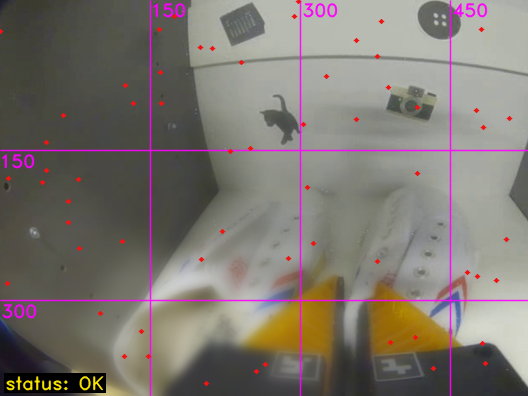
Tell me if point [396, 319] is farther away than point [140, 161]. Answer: no
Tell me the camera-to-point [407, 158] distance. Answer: roughly 9.4 inches
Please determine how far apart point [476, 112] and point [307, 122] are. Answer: roughly 6.4 inches
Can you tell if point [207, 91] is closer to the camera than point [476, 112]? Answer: no
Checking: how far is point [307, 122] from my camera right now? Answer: roughly 9.7 inches
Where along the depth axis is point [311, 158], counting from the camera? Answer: roughly 10.6 inches
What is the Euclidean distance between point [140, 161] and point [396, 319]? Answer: roughly 8.1 inches
